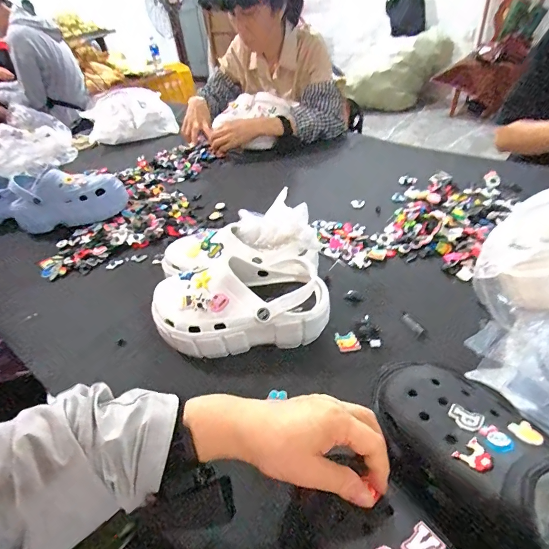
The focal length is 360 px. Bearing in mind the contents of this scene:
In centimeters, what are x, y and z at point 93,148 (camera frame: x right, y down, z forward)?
(-62.0, -43.2, 123.8)

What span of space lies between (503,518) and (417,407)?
0.097 metres

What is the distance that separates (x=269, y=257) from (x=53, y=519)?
0.371 meters

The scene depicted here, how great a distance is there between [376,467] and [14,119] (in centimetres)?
158.6

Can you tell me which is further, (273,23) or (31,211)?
(273,23)

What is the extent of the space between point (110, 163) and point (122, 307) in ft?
2.463

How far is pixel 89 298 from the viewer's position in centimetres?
68.2

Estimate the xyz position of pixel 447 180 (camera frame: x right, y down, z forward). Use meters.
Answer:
(0.379, -0.206, 0.793)

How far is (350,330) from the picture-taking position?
1.680ft

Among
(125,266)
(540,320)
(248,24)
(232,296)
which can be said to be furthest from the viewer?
(248,24)

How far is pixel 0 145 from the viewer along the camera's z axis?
1104mm

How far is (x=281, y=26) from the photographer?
3.493 feet

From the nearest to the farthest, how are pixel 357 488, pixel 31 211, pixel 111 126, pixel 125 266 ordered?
pixel 357 488, pixel 125 266, pixel 31 211, pixel 111 126

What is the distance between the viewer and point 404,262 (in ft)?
1.999

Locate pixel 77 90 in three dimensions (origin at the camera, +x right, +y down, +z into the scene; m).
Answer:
(-1.027, -0.960, 1.888)

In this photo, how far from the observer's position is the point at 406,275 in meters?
0.586

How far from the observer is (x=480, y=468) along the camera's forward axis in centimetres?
27.1

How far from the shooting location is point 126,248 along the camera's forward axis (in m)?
0.739

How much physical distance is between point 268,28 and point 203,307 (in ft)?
3.148

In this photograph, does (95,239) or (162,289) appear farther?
(95,239)

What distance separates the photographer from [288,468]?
10.75 inches

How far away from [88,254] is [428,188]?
723 mm

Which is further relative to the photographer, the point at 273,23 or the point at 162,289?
the point at 273,23
